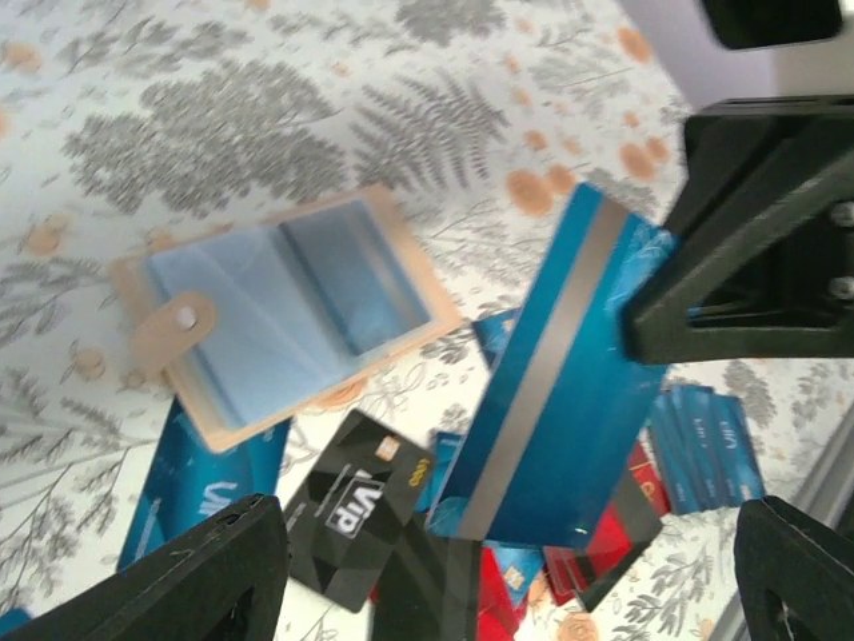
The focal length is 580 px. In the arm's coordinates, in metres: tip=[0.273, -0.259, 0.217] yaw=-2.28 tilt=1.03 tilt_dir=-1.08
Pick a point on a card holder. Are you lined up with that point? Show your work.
Card holder: at (278, 306)
Where the gripper would land if lowered vertically: (272, 590)
Offset right in the image ≈ -0.023 m
Offset up in the image ≈ 0.130 m
Image right, in the arm's axes = (cos(yaw), sin(yaw)) = (cos(-2.28), sin(-2.28)) = (-0.651, -0.759)
Image up, in the arm's axes = (-sin(yaw), cos(yaw)) = (0.759, -0.651)
Move = offset right × image right + offset up × image up = -0.023 × (-0.651, -0.759) + 0.130 × (0.759, -0.651) = (0.114, -0.067) m
Target = tip + move = (0.273, -0.259) + (0.114, -0.067) = (0.387, -0.326) m
Distance to move = √(0.114² + (-0.067)²) = 0.132 m
Lined up (within 0.02 m)? 0.132 ≥ 0.02, so no
